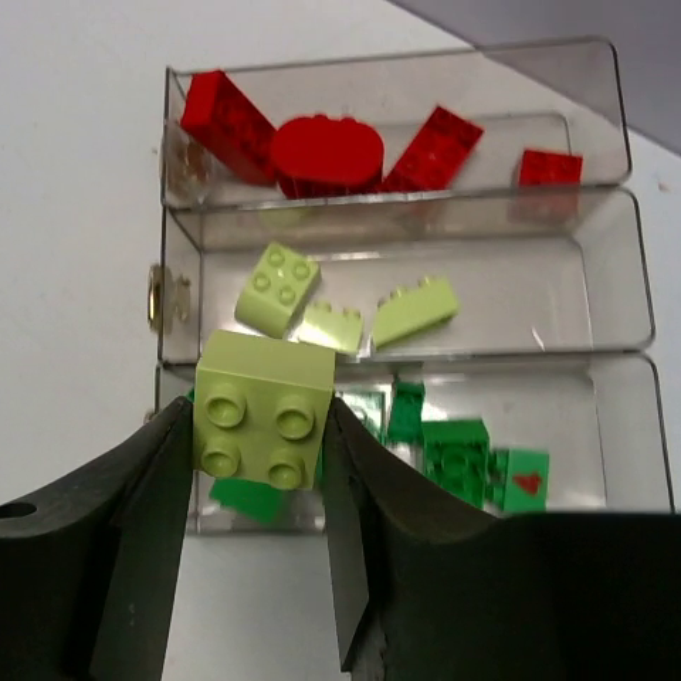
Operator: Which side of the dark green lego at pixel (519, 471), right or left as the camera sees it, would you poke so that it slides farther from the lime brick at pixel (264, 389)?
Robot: left
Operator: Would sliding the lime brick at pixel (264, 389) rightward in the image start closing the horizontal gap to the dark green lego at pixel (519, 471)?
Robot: yes
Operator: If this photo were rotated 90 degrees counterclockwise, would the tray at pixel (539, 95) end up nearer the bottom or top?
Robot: top
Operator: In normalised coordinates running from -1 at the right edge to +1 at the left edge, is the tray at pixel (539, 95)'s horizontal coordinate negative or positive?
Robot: negative
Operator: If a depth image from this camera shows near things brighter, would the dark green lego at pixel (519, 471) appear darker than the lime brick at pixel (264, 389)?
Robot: yes
